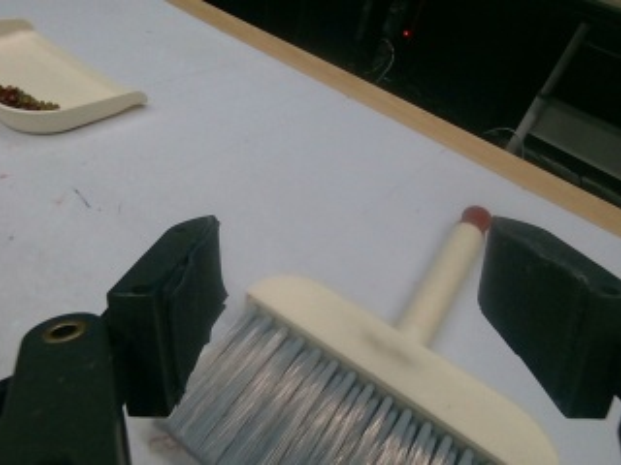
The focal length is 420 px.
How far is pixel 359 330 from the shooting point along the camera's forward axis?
0.203 m

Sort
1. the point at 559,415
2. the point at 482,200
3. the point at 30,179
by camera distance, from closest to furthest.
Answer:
1. the point at 559,415
2. the point at 30,179
3. the point at 482,200

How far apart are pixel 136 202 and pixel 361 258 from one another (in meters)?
0.152

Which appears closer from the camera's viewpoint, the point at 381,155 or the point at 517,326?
the point at 517,326

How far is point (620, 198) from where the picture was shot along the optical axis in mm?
1746

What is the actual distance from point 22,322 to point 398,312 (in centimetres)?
19.7

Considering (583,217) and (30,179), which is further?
(583,217)

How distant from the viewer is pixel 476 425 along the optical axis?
0.183m

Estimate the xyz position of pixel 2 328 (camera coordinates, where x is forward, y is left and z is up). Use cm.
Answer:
(19.9, 14.4, -4.5)

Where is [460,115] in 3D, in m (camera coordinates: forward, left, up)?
(1.753, -0.630, 0.492)

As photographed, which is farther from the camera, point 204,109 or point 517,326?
point 204,109

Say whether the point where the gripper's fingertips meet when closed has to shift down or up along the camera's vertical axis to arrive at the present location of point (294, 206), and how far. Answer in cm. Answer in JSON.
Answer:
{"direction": "up", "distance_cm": 2.5}

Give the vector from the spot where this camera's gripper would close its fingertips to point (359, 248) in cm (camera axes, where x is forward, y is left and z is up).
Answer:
(17.1, -2.3, -0.5)

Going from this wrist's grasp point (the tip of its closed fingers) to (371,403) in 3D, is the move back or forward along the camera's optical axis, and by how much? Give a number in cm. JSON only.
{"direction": "forward", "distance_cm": 8.0}

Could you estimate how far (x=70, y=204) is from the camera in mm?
264

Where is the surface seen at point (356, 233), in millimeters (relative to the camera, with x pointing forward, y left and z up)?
(295, -32, -1)

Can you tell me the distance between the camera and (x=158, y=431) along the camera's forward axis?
0.592 feet

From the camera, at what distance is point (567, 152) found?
1.467 meters

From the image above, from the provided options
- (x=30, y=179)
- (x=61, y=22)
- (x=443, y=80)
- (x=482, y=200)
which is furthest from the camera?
(x=443, y=80)

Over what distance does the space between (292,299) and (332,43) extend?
64.76 inches

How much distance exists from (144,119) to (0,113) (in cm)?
9.7

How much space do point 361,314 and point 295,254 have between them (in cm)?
7.5

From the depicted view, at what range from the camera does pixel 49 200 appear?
0.863ft

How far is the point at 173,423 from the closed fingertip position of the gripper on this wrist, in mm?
116

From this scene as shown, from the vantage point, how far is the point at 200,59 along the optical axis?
0.453 metres

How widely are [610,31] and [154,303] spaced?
1126 millimetres

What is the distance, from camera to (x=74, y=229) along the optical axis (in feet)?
0.819
